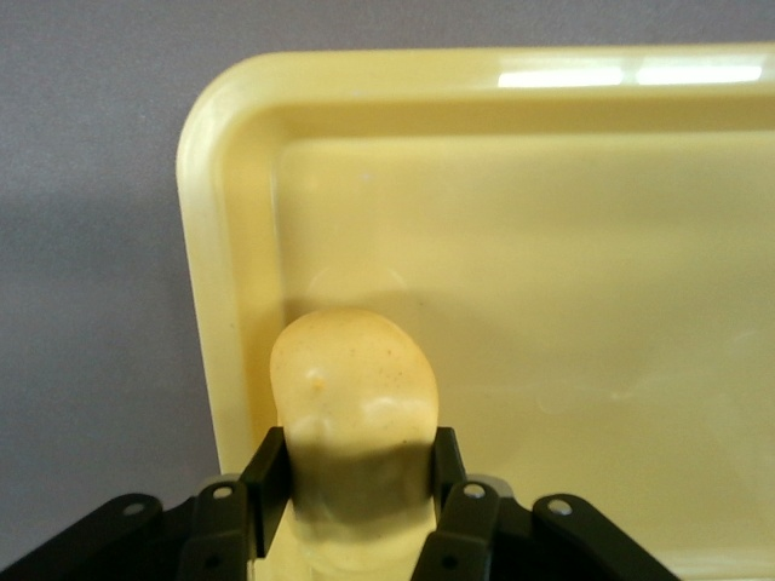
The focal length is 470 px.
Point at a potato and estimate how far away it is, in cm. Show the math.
Position in the image: (355, 400)
Edge pixels: (289, 455), (435, 434)
Size in the image = √((435 - 289)² + (455 - 434)²) = 148 px
Physical size ≈ 4.7 cm
Distance from the camera = focal length × physical size / size in the image = 470 × 4.7 / 148 = 14.9 cm
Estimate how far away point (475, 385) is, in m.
0.200
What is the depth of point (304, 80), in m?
0.150
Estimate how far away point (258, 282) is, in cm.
18.4
